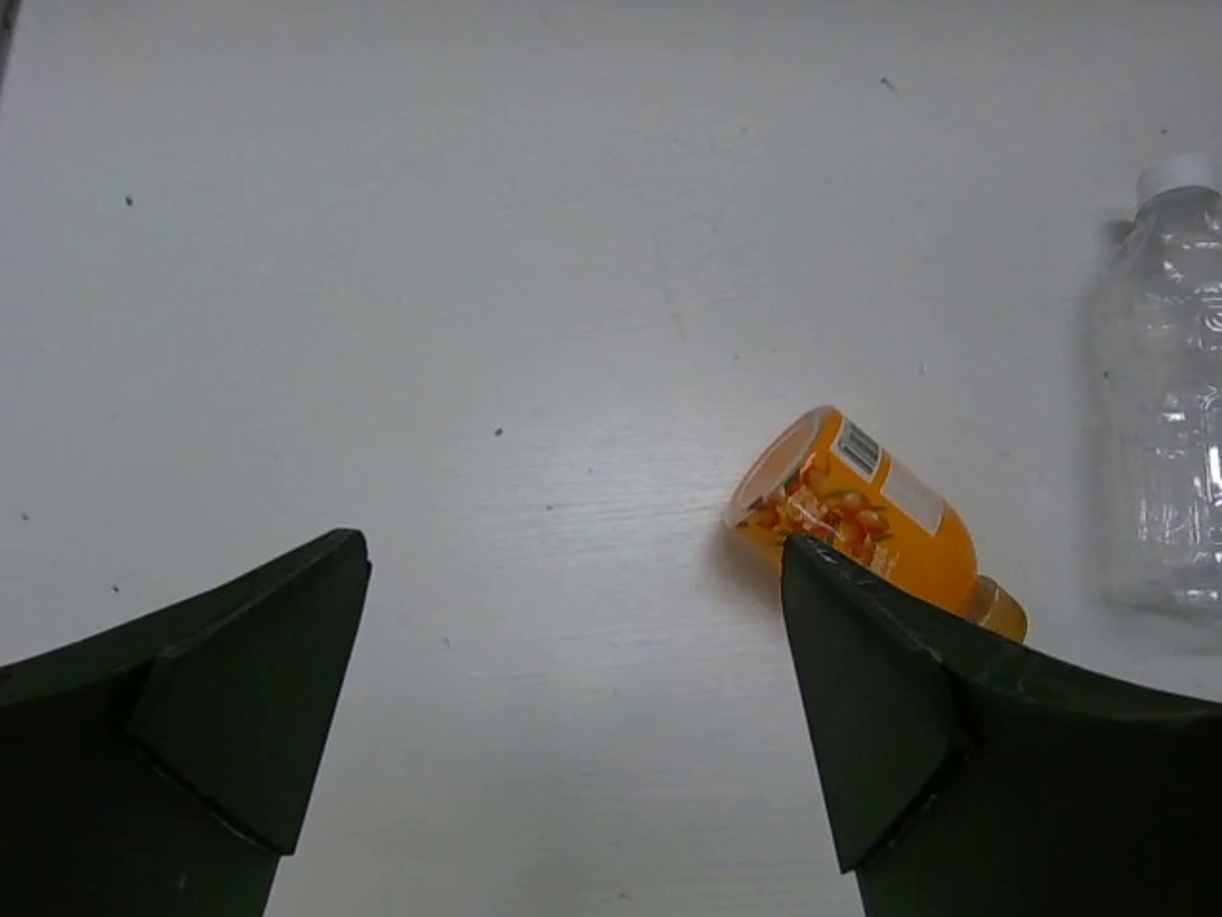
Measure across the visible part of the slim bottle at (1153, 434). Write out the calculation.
Actual size ≈ 20.6 cm
Endpoints: (1153, 169), (1153, 608)
Apparent size = 608 - 169 = 439 px
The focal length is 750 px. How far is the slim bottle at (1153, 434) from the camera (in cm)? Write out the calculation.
Distance = focal length × actual size / apparent size = 750 × 20.6 / 439 = 35.2 cm
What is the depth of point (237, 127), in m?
0.41
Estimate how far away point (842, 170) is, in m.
0.39
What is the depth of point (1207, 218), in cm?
34.3
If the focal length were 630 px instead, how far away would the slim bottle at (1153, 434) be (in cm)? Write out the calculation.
Distance = focal length × actual size / apparent size = 630 × 20.6 / 439 = 29.6 cm
